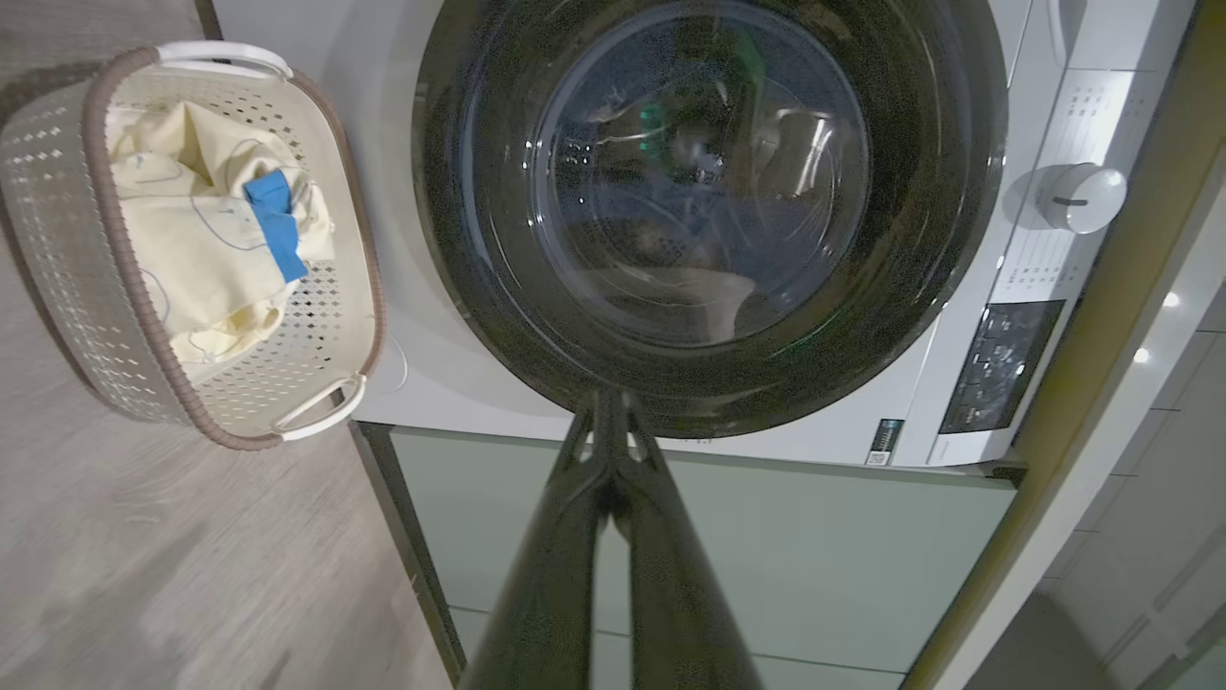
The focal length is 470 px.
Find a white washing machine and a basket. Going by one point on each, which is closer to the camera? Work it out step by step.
White washing machine: pixel (917, 401), depth ≈ 46.3 cm
Basket: pixel (249, 405), depth ≈ 41.7 cm
Compare the depths: 41.7 < 46.3
Closer to the camera: basket
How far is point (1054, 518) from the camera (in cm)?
46.8
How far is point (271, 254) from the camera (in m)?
0.35
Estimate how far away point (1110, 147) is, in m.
0.34
